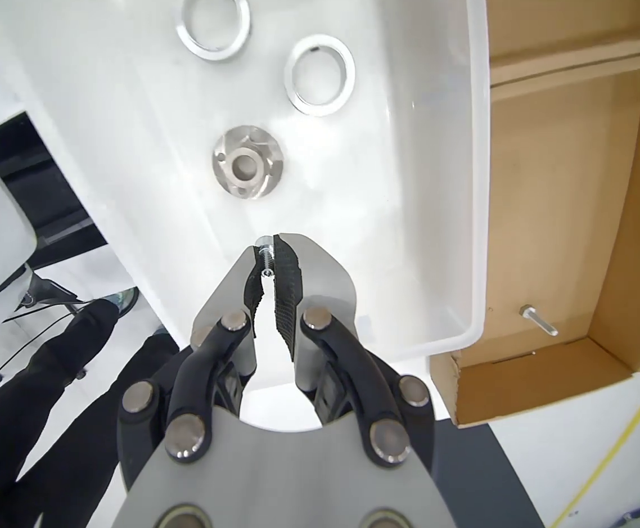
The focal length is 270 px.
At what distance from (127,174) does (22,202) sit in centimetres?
55.1

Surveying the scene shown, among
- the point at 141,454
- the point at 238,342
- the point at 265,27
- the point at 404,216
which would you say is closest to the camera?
the point at 141,454

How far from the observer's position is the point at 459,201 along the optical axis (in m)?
0.158

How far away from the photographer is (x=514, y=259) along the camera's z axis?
282 millimetres

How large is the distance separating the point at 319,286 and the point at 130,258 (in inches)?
9.13

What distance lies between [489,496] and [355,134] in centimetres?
102.7

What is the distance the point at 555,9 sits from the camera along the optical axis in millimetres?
178

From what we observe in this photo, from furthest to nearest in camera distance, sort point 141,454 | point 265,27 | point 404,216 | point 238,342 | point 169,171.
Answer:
1. point 404,216
2. point 169,171
3. point 265,27
4. point 238,342
5. point 141,454

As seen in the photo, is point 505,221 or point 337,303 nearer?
point 337,303

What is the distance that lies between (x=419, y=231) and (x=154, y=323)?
3.808ft

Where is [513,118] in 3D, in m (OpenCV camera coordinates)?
(0.153, -0.114, 0.214)

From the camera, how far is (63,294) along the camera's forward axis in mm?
606

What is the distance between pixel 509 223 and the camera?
0.855 feet

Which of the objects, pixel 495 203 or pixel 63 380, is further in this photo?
pixel 63 380

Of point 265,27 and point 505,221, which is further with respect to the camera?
point 505,221

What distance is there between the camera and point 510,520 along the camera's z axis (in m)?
0.711

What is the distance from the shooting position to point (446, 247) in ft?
0.638

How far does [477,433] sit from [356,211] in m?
1.003

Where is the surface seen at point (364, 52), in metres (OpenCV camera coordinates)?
(0.030, -0.147, 0.181)

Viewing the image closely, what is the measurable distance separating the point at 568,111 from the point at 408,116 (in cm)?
13.9

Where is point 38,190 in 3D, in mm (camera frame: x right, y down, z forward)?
(-604, -156, 494)

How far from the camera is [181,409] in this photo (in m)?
0.060

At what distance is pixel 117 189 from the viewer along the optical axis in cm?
20.9
